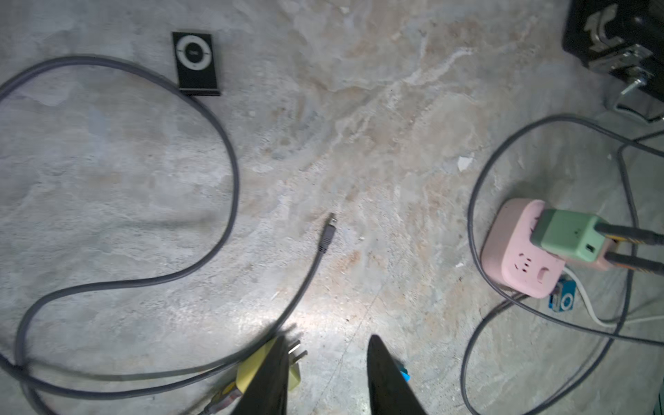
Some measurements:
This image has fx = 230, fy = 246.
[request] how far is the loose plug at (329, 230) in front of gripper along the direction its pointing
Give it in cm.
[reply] 13.2
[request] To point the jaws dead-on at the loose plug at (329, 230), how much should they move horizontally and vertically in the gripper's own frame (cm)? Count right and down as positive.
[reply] +0.2, +3.0
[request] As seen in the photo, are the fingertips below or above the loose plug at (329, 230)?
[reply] below
